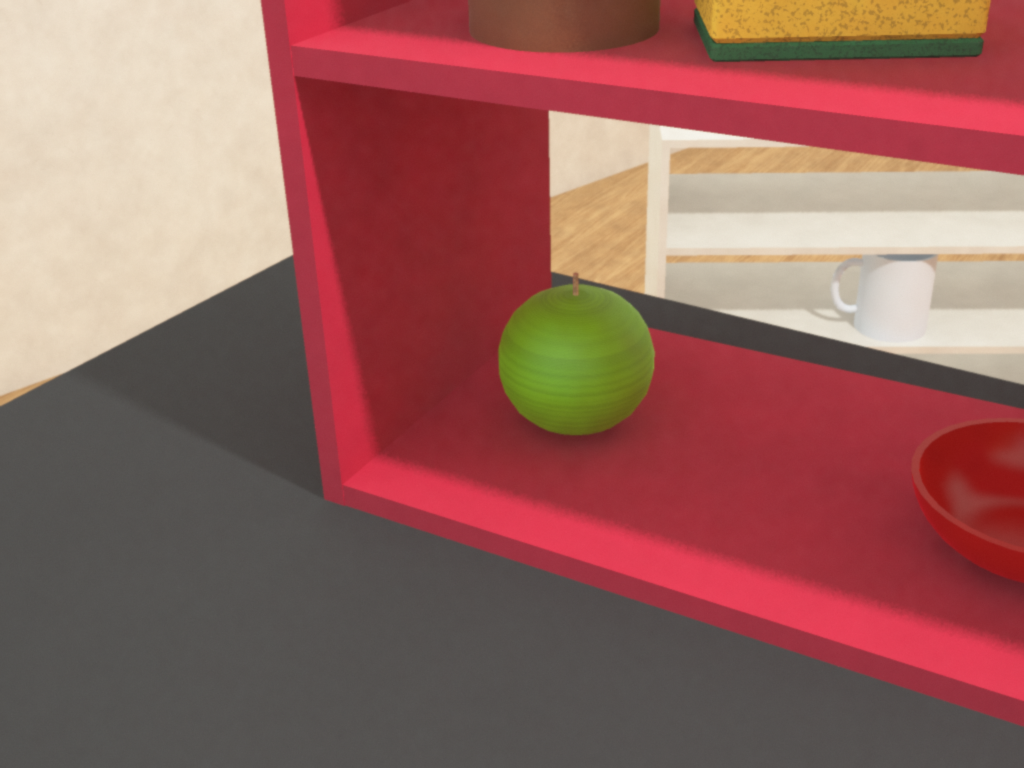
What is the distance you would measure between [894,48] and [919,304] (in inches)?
46.61

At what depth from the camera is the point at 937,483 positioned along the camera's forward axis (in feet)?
1.616

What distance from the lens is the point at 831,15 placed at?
389 mm

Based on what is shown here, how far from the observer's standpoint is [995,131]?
12.96 inches

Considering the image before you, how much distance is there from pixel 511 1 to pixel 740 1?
7.8 centimetres

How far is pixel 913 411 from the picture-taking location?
1.871 feet

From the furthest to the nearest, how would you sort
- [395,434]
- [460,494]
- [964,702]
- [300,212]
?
[395,434], [460,494], [300,212], [964,702]

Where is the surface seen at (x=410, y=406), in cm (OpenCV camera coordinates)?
(-4.8, 1.1, 56.7)

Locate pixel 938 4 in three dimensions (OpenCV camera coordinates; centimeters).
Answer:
(13.7, -12.2, 38.7)

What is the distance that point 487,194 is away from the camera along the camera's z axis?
1.924 feet

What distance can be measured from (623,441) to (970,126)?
25.3 cm

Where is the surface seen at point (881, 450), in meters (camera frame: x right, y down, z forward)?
(0.167, 0.030, 0.542)

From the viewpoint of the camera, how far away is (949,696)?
1.379 ft

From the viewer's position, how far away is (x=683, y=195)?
64.10 inches

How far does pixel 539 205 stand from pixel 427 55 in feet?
0.743

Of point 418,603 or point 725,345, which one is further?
point 725,345

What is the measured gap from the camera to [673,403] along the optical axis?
1.913 feet

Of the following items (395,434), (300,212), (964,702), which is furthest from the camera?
(395,434)

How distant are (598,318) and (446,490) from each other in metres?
0.100

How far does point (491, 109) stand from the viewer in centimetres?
57.2

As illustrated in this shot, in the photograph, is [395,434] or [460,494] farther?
[395,434]

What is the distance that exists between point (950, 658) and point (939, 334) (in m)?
1.205

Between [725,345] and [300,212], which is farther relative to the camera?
[725,345]
